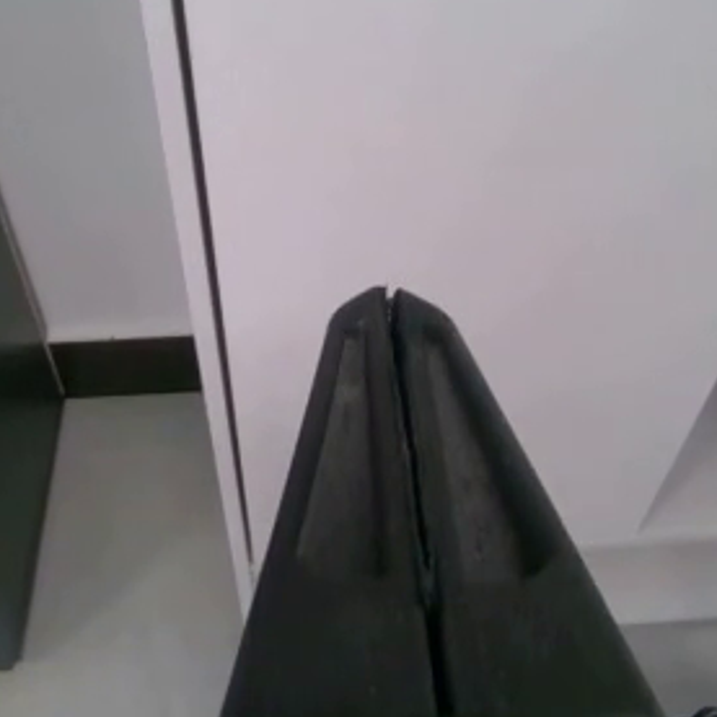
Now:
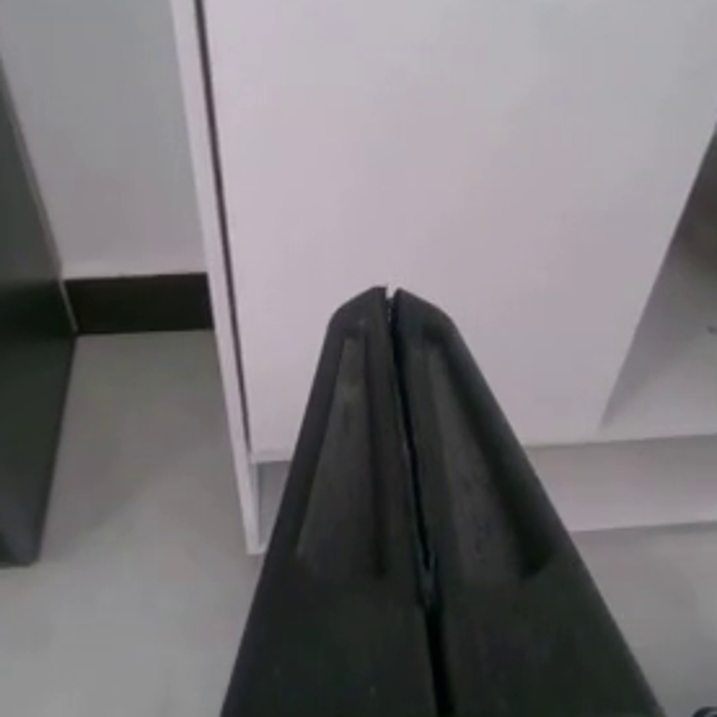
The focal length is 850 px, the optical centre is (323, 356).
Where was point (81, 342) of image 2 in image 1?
[69, 406]
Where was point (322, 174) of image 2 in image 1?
[341, 293]
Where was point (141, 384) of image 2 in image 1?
[133, 453]
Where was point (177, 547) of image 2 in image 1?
[173, 644]
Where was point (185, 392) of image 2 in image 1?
[181, 462]
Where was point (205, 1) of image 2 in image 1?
[206, 113]
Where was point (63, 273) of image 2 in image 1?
[48, 336]
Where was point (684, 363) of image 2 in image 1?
out of view
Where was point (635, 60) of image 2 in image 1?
[712, 172]
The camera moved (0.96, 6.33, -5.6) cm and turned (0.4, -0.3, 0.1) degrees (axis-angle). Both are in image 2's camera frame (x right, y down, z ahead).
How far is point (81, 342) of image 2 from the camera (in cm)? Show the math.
In image 1: (69, 406)
Lens distortion: small
Without the rotation = (69, 406) rotated by (-0.4, 0.3, -0.1) degrees = (74, 412)
Disparity in y = 412 − 342 = 70 px
Pixels from centre = 412 − 356 = 56 px
Depth = (focal length × move down − pixels from centre × move ahead) ÷ disparity = (850 × 6.33 − 56 × (-5.6)) ÷ 70 = (5380.5 − (-313.6)) ÷ 70 = 5694.1 ÷ 70 = 81.3 cm
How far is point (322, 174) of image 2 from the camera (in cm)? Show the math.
In image 1: (341, 293)
Lens distortion: small
Without the rotation = (341, 293) rotated by (-0.4, 0.3, -0.1) degrees = (345, 299)
Disparity in y = 299 − 174 = 125 px
Pixels from centre = 299 − 356 = -57 px
Depth = (focal length × move down − pixels from centre × move ahead) ÷ disparity = (850 × 6.33 − (-57) × (-5.6)) ÷ 125 = (5380.5 − 319.2) ÷ 125 = 5061.3 ÷ 125 = 40.5 cm
